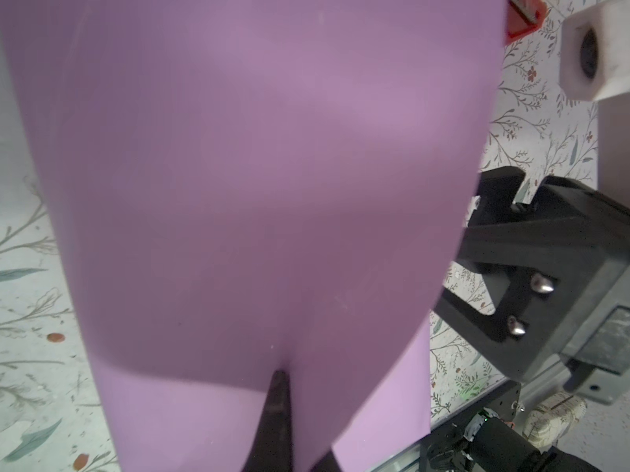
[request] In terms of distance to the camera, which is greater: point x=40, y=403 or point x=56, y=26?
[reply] My answer is point x=40, y=403.
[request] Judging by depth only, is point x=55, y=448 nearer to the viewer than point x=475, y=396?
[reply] Yes.
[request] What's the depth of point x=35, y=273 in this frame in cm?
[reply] Somewhere near 12.9 cm.
